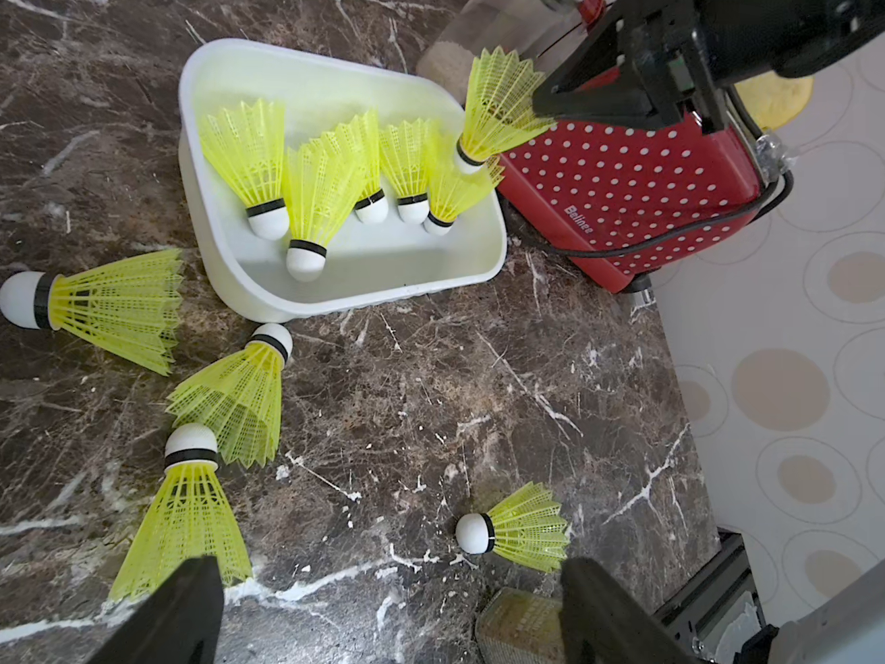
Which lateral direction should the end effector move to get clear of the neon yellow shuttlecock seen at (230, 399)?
Right.
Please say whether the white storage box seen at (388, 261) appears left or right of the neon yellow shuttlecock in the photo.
Right.
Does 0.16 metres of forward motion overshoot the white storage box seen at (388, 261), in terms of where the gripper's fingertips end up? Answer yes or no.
No.
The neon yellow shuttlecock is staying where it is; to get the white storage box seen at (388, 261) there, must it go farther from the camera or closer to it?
Closer.
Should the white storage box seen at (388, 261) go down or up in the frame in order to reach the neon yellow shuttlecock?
Down.
